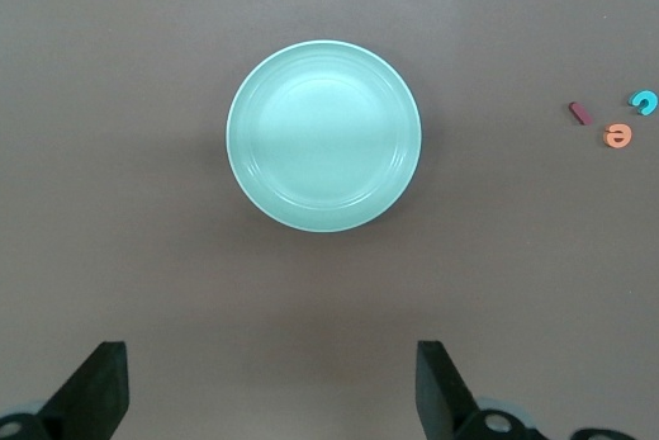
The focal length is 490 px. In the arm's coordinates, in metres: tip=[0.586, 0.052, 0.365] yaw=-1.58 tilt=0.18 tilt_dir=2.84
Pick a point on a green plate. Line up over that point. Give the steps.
Green plate: pixel (326, 137)
Going straight down, the gripper lands at: (311, 136)
Gap right in the image ≈ 0.015 m
Gap up in the image ≈ -0.002 m
Image right, in the arm's axes = (cos(yaw), sin(yaw)) = (cos(-1.58), sin(-1.58)) = (-0.009, -1.000)
Image up, in the arm's axes = (-sin(yaw), cos(yaw)) = (1.000, -0.009)
Move = gap right * image right + gap up * image up = 0.015 * (-0.009, -1.000) + (-0.002) * (1.000, -0.009) = (-0.002, -0.015) m
Goal = tip + move = (0.586, 0.052) + (-0.002, -0.015) = (0.584, 0.037) m
Distance to move = sqrt((-0.002)^2 + (-0.015)^2) = 0.015 m
Lined up already (within 0.02 m)? 0.015 < 0.02, so yes
